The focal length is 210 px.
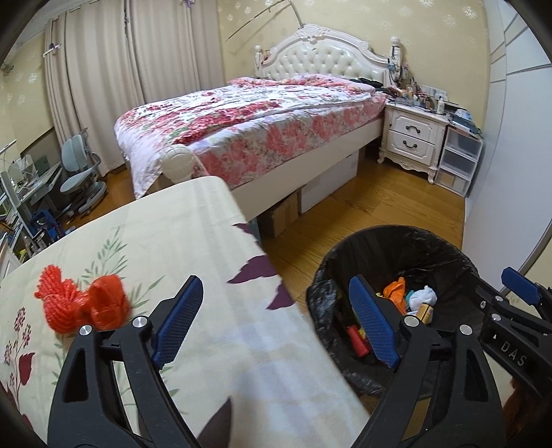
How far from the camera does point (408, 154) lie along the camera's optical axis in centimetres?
142.1

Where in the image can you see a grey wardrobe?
(510, 172)

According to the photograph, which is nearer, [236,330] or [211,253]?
[236,330]

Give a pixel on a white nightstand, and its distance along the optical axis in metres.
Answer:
[412, 136], 1.319 metres

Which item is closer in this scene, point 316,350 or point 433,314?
point 316,350

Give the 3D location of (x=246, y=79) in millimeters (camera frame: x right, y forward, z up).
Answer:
(-341, 2010, 1625)

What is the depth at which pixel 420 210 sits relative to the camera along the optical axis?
1.180m

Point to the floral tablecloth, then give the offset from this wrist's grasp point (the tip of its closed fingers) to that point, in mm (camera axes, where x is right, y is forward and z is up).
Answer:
(193, 241), offset (-94, 98, 14)

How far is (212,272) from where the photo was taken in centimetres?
19.5

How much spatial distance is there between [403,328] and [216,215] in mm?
240

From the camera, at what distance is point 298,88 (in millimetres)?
1348

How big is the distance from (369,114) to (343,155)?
1.335 ft

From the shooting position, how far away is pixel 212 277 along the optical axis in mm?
191

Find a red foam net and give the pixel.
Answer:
(80, 303)

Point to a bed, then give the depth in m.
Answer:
[248, 116], 0.686 m

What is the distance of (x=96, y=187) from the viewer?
1710 mm

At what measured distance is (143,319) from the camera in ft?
0.225

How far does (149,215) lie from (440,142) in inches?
70.49

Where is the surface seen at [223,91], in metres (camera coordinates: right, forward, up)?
(-0.559, 1.863, 1.360)

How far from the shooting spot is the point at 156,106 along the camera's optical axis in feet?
4.911

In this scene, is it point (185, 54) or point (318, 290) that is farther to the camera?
point (185, 54)

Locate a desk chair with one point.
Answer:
(80, 172)

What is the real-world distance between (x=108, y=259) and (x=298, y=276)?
804mm
